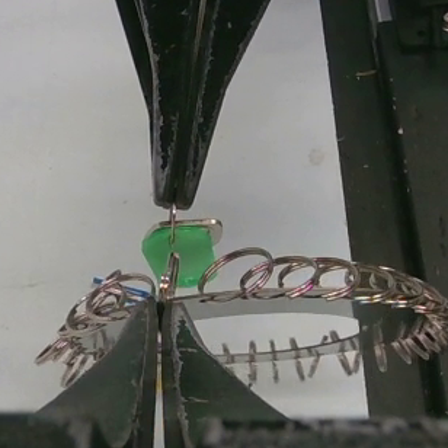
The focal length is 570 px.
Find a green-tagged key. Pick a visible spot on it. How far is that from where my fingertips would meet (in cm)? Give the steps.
Where the fingertips would meet: pixel (159, 310), depth: about 14.9 cm
Green-tagged key: pixel (195, 234), depth: about 17.3 cm
Forward = object depth - fingertip depth = 17.3 - 14.9 = 2.4 cm
Right of the fingertips: about 1.1 cm
Down from the fingertips: about -2.0 cm
Distance = sqrt(forward^2 + right^2 + down^2) = sqrt(2.4^2 + 1.1^2 + (-2.0)^2) = 3.3 cm
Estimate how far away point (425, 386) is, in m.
0.339
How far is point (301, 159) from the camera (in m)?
0.412
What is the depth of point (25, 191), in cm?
44.8
